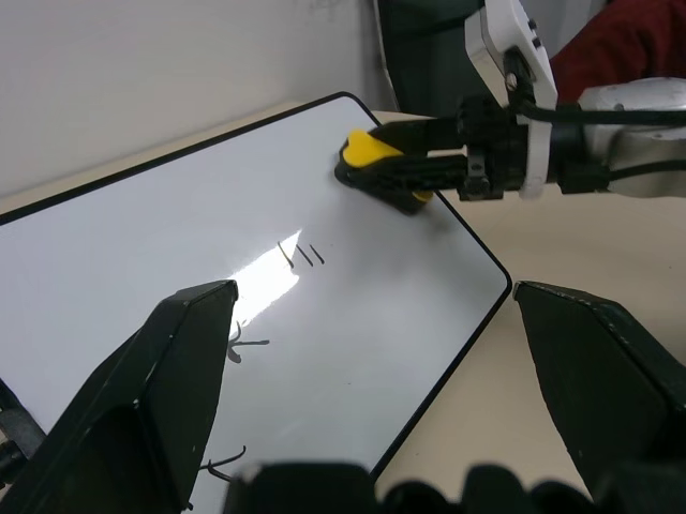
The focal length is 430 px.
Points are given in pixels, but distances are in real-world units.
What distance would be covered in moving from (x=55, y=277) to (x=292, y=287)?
0.390ft

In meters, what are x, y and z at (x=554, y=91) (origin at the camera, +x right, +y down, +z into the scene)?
(0.111, -0.088, 0.218)

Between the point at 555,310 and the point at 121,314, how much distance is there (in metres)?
0.19

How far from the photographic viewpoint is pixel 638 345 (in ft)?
0.22

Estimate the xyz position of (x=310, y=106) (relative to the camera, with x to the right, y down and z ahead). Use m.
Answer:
(-0.025, -0.120, 0.327)

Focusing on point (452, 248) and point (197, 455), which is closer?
point (197, 455)

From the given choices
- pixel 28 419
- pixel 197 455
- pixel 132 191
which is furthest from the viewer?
pixel 132 191

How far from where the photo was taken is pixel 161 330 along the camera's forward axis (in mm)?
69

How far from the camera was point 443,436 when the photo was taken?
0.25 meters

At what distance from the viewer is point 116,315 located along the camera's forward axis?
0.652ft

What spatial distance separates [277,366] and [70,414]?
6.73 inches

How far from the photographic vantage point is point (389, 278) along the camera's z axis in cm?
28.9

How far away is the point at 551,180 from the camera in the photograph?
25.4 centimetres

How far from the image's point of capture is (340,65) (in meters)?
1.01

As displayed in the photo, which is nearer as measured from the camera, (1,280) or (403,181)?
(1,280)

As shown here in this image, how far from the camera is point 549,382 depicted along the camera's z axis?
0.289 ft

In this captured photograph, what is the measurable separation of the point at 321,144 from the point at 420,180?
8.3cm

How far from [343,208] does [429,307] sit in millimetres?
92

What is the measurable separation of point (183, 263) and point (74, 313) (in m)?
0.06

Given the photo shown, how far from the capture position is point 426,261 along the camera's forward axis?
313 millimetres

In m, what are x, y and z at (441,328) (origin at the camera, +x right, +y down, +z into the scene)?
(0.068, 0.048, 0.293)

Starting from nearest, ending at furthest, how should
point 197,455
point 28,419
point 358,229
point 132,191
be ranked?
point 197,455 < point 28,419 < point 132,191 < point 358,229

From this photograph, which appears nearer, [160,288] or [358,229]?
[160,288]
